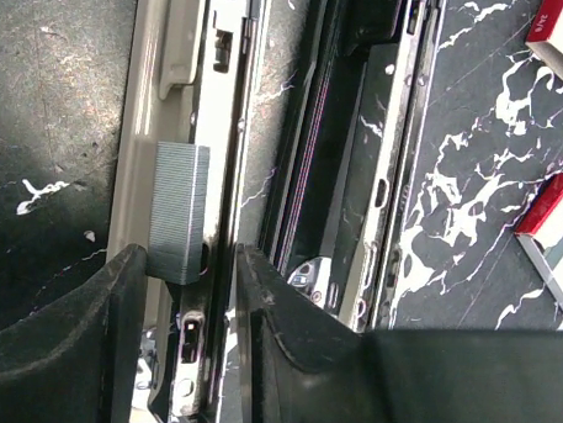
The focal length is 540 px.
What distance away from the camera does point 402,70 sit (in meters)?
0.167

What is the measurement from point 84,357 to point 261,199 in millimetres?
112

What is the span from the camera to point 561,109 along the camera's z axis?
0.260 meters

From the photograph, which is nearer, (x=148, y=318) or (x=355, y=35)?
(x=148, y=318)

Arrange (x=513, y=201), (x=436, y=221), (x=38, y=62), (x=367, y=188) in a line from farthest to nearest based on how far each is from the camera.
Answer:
1. (x=513, y=201)
2. (x=436, y=221)
3. (x=367, y=188)
4. (x=38, y=62)

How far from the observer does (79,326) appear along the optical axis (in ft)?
0.278

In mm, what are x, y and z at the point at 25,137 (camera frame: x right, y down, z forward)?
(-71, -20, 139)

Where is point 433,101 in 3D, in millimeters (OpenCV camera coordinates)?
(59, -43, 217)

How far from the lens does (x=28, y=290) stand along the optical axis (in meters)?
0.148

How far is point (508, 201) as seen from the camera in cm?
25.2

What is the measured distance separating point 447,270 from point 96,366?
18.4 centimetres

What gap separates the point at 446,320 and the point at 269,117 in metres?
0.128

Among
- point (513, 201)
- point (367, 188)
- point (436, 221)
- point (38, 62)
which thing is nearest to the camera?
point (38, 62)

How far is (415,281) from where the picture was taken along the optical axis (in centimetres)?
23.1

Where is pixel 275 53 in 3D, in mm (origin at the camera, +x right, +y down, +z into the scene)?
(-2, -52, 176)

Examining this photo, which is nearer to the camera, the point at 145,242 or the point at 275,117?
the point at 145,242

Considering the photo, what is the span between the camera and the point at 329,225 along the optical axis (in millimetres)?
183

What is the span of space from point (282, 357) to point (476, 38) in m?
0.191

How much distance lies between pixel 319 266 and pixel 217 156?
62mm

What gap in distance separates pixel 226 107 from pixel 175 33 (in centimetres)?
2.4

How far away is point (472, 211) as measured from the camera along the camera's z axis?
24.1 centimetres

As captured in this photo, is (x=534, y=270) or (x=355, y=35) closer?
(x=355, y=35)

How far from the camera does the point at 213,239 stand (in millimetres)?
142
